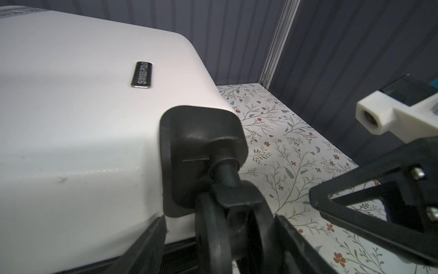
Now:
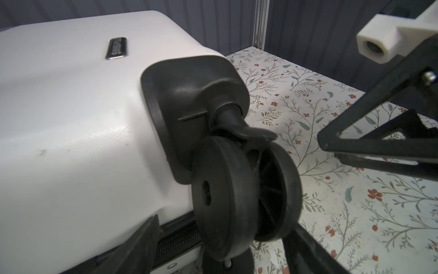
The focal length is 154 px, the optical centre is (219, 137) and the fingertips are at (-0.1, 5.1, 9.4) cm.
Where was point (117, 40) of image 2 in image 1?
[144, 65]
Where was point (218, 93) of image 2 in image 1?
[222, 147]
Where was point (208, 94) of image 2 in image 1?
[214, 145]
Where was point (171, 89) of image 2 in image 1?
[183, 135]
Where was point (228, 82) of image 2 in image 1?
[233, 140]
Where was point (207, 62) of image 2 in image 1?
[220, 116]
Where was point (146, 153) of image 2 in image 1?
[148, 191]
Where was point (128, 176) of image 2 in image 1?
[127, 209]
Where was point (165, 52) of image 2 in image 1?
[185, 93]
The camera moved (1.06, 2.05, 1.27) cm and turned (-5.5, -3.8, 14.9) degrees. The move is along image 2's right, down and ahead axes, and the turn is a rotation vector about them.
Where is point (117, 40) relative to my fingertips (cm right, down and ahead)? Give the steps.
Same point in image 1: (144, 65)
Lens distortion: small
With the camera's turn undone = (144, 65) rotated by (5.5, 3.8, -14.9) degrees = (135, 70)
Shift in y = 70 - 40 = 30 px
Pixels from centre = 70 - 137 = -67 px
Depth = (focal length * move down - pixels from centre * move ahead) / shift = (154 * 2.05 - (-67) * 1.27) / 30 = (315.7 - (-85.09)) / 30 = 400.79 / 30 = 13.4 cm
Right of the camera ~ -8.9 cm
Down from the camera ~ -7.9 cm
Offset = (right, down, depth) - fingertips = (-8.9, -7.9, 13.4) - (-0.1, 5.1, 9.4) = (-8.8, -13.0, 4.0) cm
Would the fingertips close on that exact spot? no
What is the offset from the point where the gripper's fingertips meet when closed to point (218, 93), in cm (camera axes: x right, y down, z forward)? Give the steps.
Same point in image 1: (222, 147)
Lens distortion: small, but non-square pixels can throw off triangulation
Depth ~ 9.9 cm
Right of the camera ~ -0.1 cm
Down from the camera ~ -2.6 cm
Offset = (right, down, depth) - fingertips = (-0.1, -2.6, 9.9) - (-0.1, 5.1, 9.4) = (0.0, -7.7, 0.5) cm
Would the fingertips close on that exact spot? no
